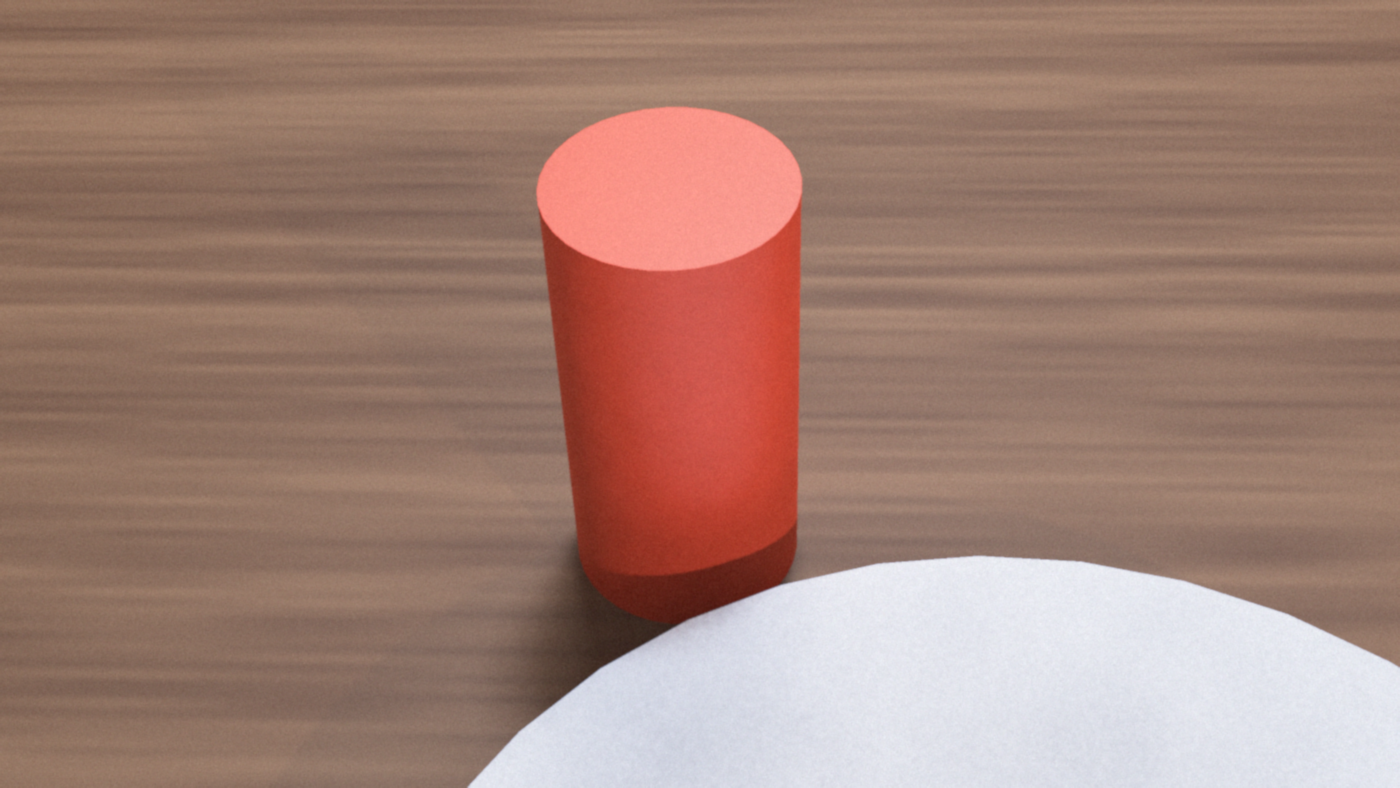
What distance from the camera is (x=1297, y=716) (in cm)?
22.0

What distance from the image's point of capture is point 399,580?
258mm

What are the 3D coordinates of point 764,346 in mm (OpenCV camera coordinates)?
(8, -6, 220)

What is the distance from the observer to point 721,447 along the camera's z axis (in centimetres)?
22.8

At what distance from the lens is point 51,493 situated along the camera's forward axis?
273mm

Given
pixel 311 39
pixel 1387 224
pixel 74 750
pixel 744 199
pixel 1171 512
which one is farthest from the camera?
pixel 311 39

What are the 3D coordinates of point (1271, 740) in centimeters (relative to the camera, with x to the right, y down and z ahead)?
(7.0, 4.2, 21.9)

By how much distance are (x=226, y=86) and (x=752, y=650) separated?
183 millimetres

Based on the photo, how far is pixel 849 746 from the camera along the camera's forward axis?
223 mm

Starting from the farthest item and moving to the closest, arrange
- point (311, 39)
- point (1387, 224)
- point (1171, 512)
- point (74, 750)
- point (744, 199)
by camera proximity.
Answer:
point (311, 39), point (1387, 224), point (1171, 512), point (74, 750), point (744, 199)

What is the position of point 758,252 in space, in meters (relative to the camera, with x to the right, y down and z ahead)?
(0.007, -0.017, 0.209)

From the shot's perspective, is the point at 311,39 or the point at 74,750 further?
the point at 311,39

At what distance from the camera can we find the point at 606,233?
0.692ft

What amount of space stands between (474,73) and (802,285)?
0.090 meters

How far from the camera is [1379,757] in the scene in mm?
215

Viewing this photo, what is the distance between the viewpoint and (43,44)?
36.2cm

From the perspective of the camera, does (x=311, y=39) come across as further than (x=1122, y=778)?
Yes

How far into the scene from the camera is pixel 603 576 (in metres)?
0.252

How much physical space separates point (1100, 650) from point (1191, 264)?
99 millimetres

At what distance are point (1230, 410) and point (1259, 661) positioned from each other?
2.51 inches

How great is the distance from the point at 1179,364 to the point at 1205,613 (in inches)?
2.67

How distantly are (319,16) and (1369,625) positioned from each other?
0.235 meters
